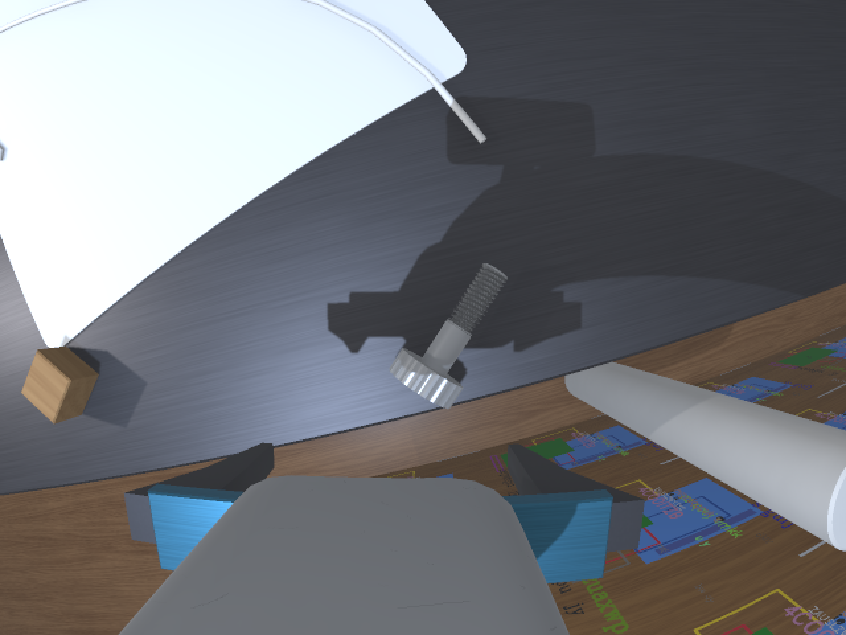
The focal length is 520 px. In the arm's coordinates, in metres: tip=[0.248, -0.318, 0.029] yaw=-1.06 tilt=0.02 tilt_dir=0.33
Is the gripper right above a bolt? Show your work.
Bolt: pixel (448, 344)
Where the gripper would land: (400, 396)
Gap right in the picture ≈ 0.026 m
Gap up in the picture ≈ 0.031 m
Picture right, in the arm's axes = (cos(yaw), sin(yaw)) = (cos(-1.06), sin(-1.06)) = (0.489, -0.872)
Picture up, in the arm's axes = (-sin(yaw), cos(yaw)) = (0.872, 0.489)
Move = gap right * picture right + gap up * picture up = 0.026 * (0.489, -0.872) + 0.031 * (0.872, 0.489) = (0.040, -0.008) m
Target = tip + move = (0.248, -0.318) + (0.040, -0.008) = (0.288, -0.326) m
Distance to move = sqrt(0.040^2 + (-0.008)^2) = 0.041 m
Lined up (within 0.02 m)? 0.041 >= 0.02, so no
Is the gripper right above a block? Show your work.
Block: pixel (58, 384)
Where the gripper would land: (400, 396)
Gap right in the picture ≈ -0.205 m
Gap up in the picture ≈ 0.006 m
Picture right, in the arm's axes = (cos(yaw), sin(yaw)) = (cos(-1.06), sin(-1.06)) = (0.489, -0.872)
Picture up, in the arm's axes = (-sin(yaw), cos(yaw)) = (0.872, 0.489)
Move = gap right * picture right + gap up * picture up = -0.205 * (0.489, -0.872) + 0.006 * (0.872, 0.489) = (-0.095, 0.182) m
Target = tip + move = (0.248, -0.318) + (-0.095, 0.182) = (0.153, -0.136) m
Distance to move = sqrt((-0.095)^2 + 0.182^2) = 0.205 m
Lined up (within 0.02 m)? 0.205 >= 0.02, so no
